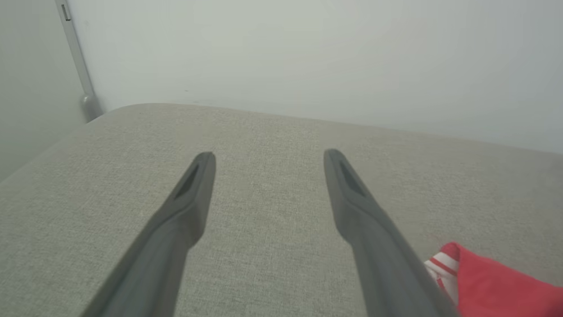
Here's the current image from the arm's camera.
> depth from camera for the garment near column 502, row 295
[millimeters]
approx. 200mm
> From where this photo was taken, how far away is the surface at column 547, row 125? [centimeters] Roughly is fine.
approx. 59cm
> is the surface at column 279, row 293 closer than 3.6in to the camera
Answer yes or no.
no
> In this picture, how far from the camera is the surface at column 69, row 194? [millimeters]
approx. 285mm
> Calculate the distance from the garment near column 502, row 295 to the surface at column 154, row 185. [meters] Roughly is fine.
approx. 0.32m
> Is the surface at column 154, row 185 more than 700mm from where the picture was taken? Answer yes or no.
no
